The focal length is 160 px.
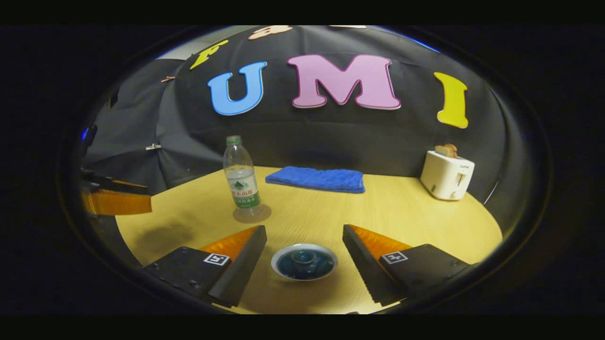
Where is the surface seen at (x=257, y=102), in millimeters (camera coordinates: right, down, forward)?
(-187, -331, 535)

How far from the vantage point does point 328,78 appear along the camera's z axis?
16.75 inches

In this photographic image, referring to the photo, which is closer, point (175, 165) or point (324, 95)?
point (324, 95)

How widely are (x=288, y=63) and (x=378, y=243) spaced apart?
642mm

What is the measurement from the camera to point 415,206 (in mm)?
339

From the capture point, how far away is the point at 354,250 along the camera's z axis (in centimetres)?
10.8

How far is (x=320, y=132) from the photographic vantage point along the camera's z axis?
55.0cm

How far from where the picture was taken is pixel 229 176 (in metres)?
0.288

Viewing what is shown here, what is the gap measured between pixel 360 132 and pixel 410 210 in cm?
34.7

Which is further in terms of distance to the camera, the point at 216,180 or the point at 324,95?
the point at 216,180

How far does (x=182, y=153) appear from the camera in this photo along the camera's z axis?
26.77 inches

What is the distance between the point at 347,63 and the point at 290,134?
0.394 meters

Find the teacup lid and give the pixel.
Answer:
(304, 261)

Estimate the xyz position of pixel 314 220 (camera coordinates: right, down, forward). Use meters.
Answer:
(0.024, 0.121, 0.333)

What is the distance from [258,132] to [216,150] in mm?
320

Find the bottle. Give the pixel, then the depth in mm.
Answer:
[242,175], 292 mm

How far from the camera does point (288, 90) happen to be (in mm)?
487

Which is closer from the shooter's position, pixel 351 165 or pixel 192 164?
pixel 351 165

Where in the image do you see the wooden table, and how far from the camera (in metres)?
(406,213), 0.316 metres

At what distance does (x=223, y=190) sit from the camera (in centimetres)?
47.5
